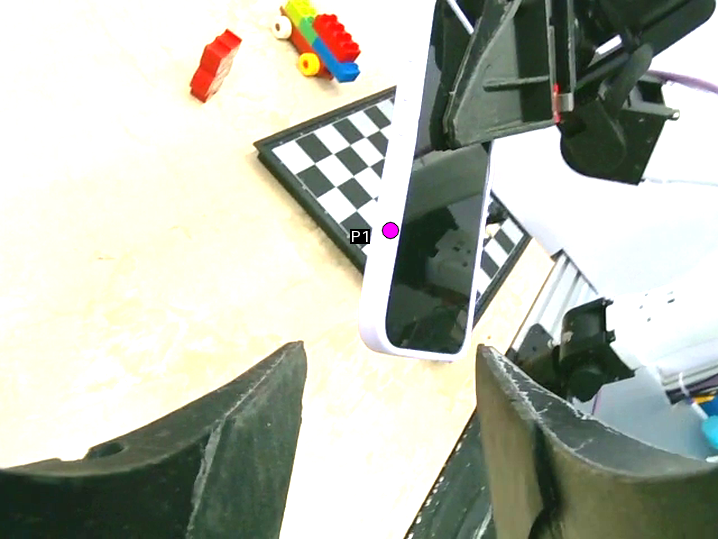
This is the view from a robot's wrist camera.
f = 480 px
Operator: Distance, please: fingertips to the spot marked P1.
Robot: 4.8 centimetres
